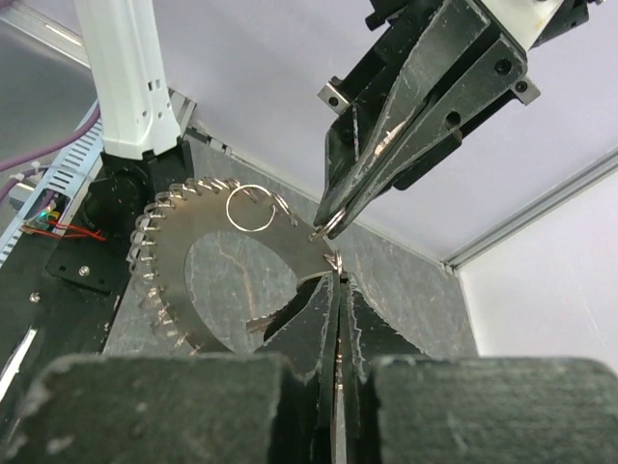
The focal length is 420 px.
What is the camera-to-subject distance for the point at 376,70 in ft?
0.750

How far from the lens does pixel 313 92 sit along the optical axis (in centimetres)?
73.5

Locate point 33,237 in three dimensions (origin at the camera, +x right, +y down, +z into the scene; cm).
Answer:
(-29.5, 0.6, 47.4)

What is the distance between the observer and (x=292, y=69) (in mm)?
706

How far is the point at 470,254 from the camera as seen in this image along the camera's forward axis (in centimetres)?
101.9

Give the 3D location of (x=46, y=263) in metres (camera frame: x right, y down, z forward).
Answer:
(-0.277, 0.033, 0.467)

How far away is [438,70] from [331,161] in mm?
71

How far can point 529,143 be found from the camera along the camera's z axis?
78.7 cm

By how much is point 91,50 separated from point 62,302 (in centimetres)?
25.2

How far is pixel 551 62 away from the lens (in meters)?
0.663

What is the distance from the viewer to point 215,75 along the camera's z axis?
2.383 feet

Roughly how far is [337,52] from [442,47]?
535 millimetres

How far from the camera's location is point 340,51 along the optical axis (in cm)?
67.7

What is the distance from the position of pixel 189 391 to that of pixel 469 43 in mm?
198

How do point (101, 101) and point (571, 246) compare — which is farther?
point (571, 246)

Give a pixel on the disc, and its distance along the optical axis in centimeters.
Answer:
[161, 262], 20.7 centimeters

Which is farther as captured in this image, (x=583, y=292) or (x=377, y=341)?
(x=583, y=292)

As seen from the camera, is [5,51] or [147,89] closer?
[147,89]
